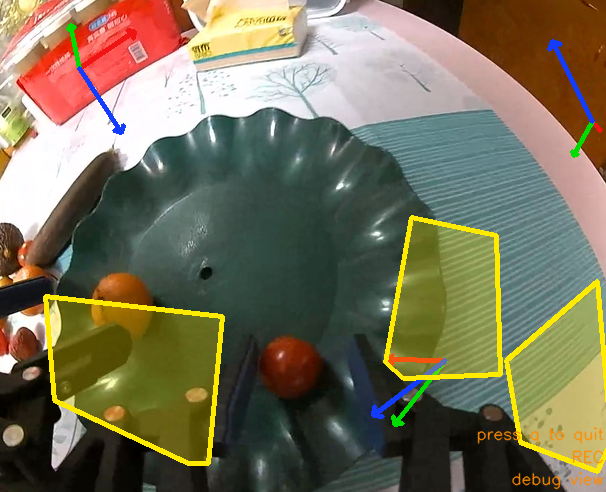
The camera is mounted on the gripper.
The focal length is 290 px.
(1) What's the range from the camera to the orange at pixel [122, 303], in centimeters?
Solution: 12.2 cm.
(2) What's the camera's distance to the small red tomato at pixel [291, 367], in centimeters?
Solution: 10.8 cm.
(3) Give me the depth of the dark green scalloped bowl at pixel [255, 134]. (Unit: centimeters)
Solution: 18.7 cm.
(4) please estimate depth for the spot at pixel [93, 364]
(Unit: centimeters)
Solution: 7.3 cm.
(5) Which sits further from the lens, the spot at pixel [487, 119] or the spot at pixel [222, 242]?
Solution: The spot at pixel [487, 119].
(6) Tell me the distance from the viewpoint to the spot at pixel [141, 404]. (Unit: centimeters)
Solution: 12.0 cm.
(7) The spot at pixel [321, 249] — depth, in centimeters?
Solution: 15.2 cm.
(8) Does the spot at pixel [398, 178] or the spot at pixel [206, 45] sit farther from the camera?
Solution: The spot at pixel [206, 45].
